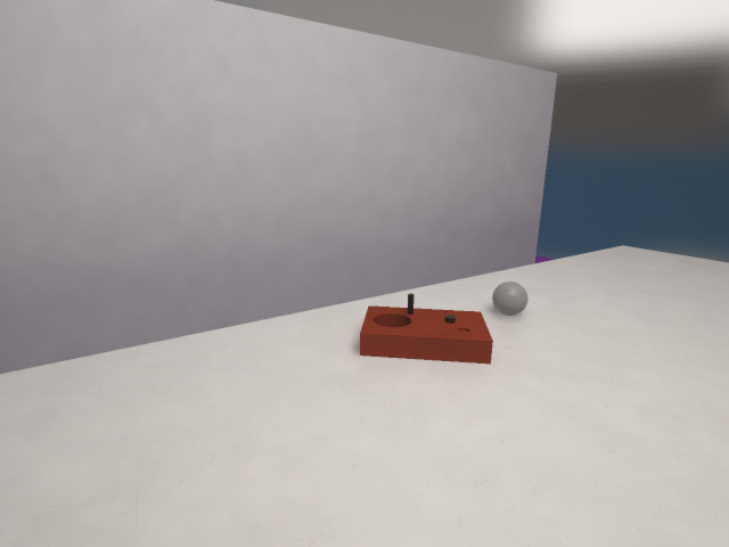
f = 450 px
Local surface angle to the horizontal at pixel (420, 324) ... 0 deg
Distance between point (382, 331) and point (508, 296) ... 25.2 centimetres
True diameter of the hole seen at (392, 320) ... 5.4 centimetres
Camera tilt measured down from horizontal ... 15 deg
